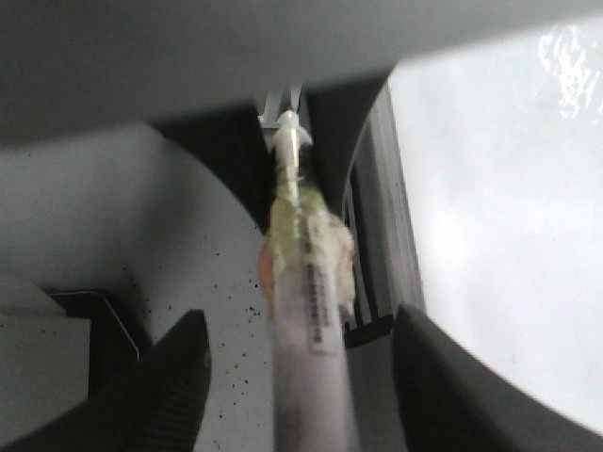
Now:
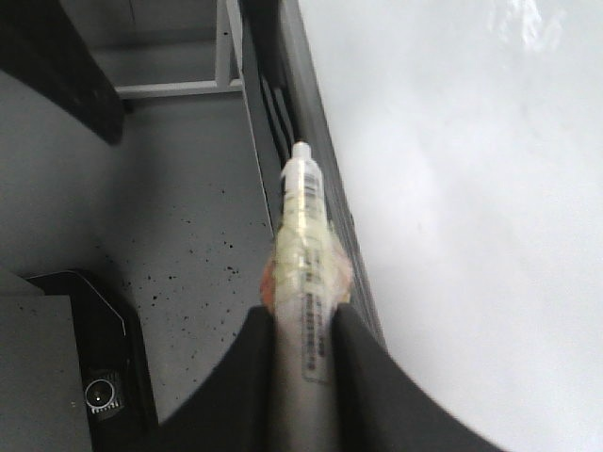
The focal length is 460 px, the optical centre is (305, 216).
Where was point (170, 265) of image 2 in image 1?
[192, 297]
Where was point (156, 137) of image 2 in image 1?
[198, 167]
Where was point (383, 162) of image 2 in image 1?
[479, 274]
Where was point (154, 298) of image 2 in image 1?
hidden
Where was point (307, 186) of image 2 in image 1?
moved
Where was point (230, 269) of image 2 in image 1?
[252, 310]
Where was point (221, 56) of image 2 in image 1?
[275, 96]
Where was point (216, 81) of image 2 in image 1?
[263, 116]
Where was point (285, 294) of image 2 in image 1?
moved
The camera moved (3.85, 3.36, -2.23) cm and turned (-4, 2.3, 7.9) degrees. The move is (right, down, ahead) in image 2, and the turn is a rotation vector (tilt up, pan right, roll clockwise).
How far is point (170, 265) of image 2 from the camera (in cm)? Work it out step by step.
Same point in image 1: (192, 297)
Lens distortion: small
Without the rotation = (192, 297) rotated by (4, -2.3, -7.9) degrees = (184, 281)
Disparity in y = 281 - 265 = 16 px
Pixels from centre = 281 - 216 = 65 px
Depth = (focal length * move down - pixels from centre * move ahead) / disparity = (460 * 3.36 - 65 * (-2.23)) / 16 = (1545.6 - (-144.95)) / 16 = 1690.55 / 16 = 105.7 cm
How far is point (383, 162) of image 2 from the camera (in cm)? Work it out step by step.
Same point in image 1: (479, 274)
Lens distortion: small
Without the rotation = (479, 274) rotated by (4, -2.3, -7.9) degrees = (461, 218)
Disparity in x = 461 - 383 = 78 px
Pixels from centre = 461 - 305 = 156 px
Depth = (focal length * move right - pixels from centre * move ahead) / disparity = (460 * 3.85 - 156 * (-2.23)) / 78 = (1771 - (-347.88)) / 78 = 2118.88 / 78 = 27.2 cm
